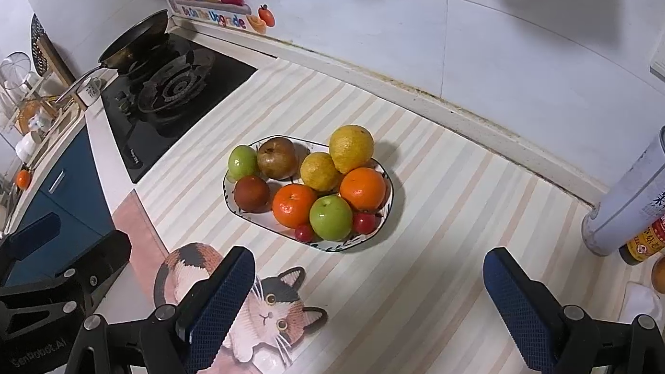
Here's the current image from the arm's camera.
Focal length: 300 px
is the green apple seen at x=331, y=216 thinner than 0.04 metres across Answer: No.
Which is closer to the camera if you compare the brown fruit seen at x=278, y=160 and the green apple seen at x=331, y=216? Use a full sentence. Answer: Out of the brown fruit seen at x=278, y=160 and the green apple seen at x=331, y=216, closest to the camera is the green apple.
